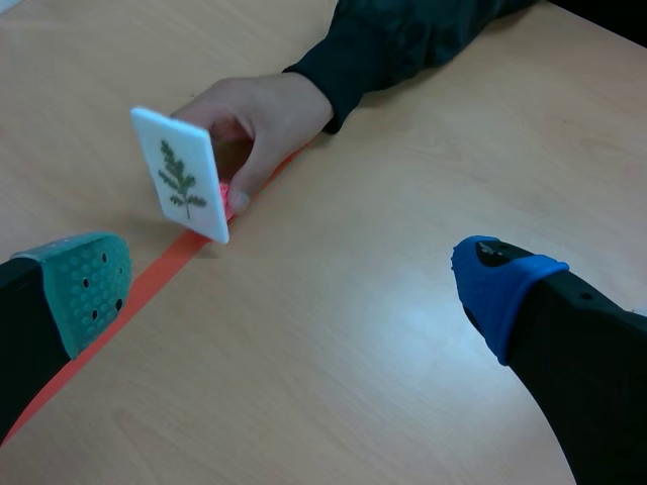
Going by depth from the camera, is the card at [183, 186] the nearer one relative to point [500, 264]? nope
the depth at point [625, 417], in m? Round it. The depth is 0.06 meters.
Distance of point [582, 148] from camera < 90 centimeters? yep
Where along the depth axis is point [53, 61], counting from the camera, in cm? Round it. Roughly 38 centimeters from the viewpoint.
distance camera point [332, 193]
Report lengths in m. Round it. 0.35 meters or so.
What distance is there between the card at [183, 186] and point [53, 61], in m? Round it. About 0.25 meters apart.
